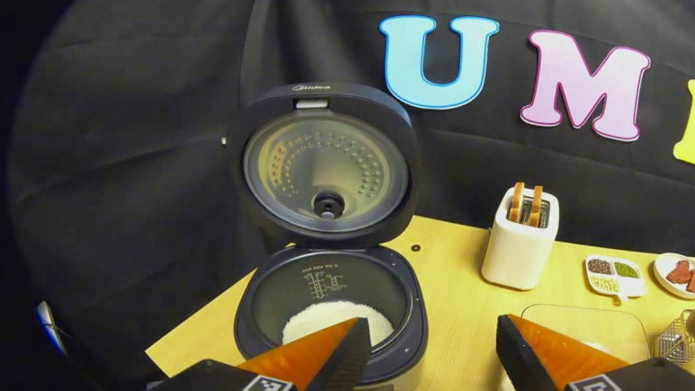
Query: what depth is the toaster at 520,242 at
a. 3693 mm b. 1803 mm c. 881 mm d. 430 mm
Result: d
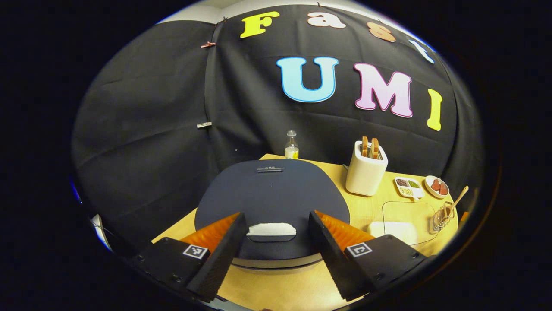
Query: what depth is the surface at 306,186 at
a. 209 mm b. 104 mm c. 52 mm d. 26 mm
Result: a
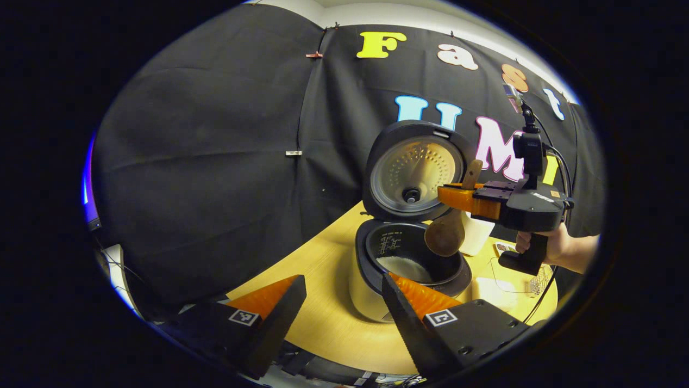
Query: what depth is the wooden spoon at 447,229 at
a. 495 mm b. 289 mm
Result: b
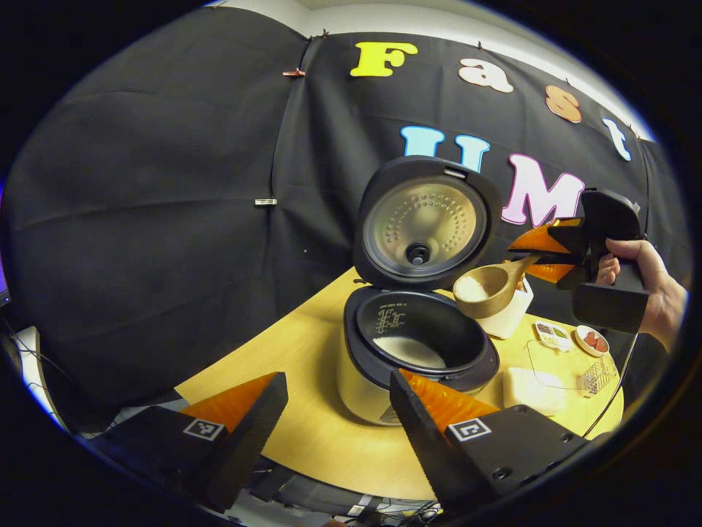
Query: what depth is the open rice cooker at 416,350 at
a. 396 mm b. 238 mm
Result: a
